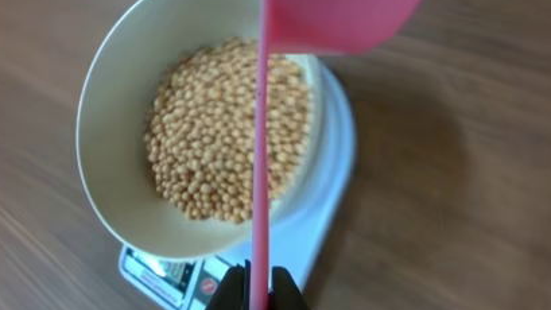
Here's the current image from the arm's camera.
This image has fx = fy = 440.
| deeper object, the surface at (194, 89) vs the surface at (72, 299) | surface at (72, 299) |
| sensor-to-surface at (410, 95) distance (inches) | 11.5 |
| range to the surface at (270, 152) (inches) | 11.0 |
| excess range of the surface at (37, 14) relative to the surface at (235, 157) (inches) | 8.0 |
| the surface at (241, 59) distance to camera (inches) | 11.4 |
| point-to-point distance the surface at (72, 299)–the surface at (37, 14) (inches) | 12.6 |
